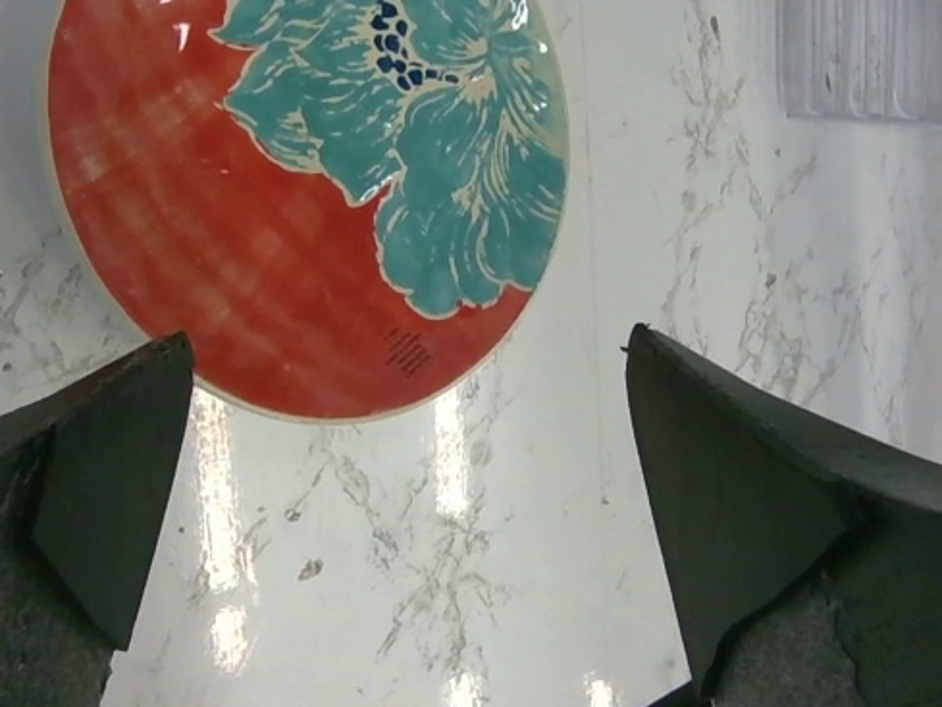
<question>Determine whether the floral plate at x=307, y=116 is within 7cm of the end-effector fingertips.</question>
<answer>No</answer>
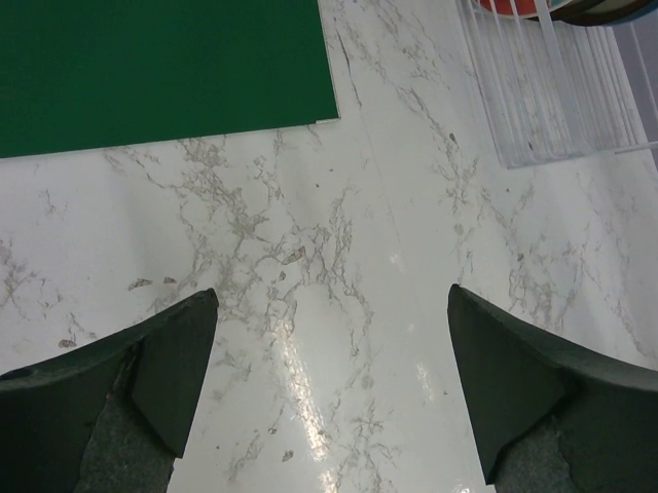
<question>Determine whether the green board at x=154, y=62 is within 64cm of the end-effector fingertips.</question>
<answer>Yes</answer>
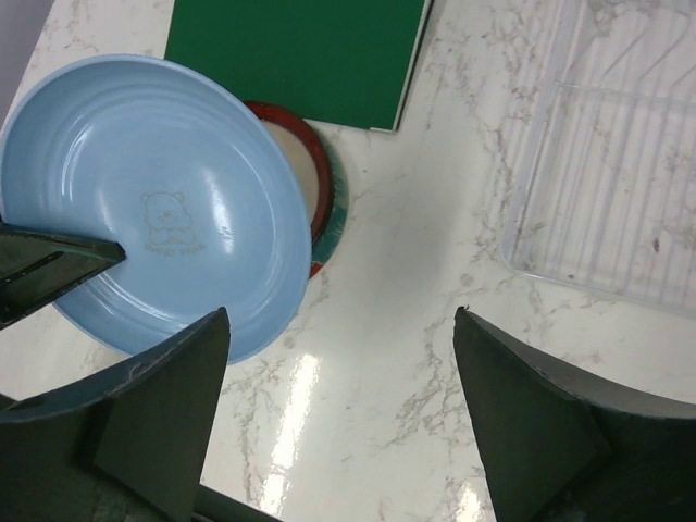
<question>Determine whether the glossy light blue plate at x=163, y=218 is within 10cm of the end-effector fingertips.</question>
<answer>No</answer>
